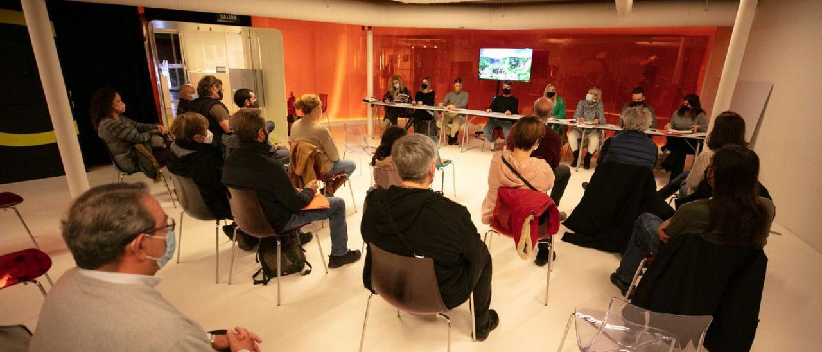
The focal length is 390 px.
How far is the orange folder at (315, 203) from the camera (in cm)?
285.4
